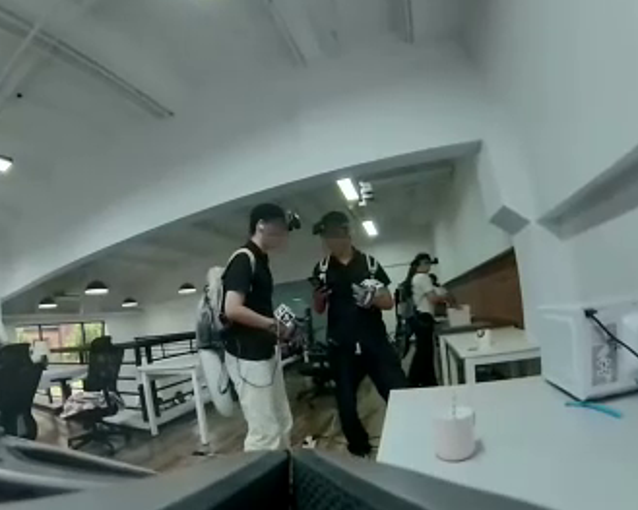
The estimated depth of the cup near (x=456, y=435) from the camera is 47.6 cm.
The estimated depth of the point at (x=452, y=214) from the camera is 437.0 cm.
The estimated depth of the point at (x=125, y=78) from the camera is 231.3 cm.
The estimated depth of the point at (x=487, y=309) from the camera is 346.2 cm.
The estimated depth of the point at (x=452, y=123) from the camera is 206.3 cm.
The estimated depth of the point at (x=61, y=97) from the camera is 228.8 cm.
